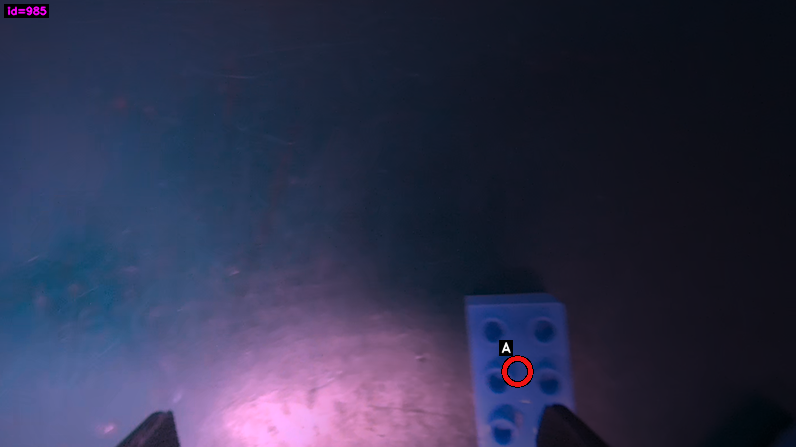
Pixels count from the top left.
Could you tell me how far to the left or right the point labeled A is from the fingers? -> The left/right gap between the gripper fingers and the point labeled A measures 62 mm right.
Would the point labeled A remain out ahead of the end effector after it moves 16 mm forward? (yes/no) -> yes
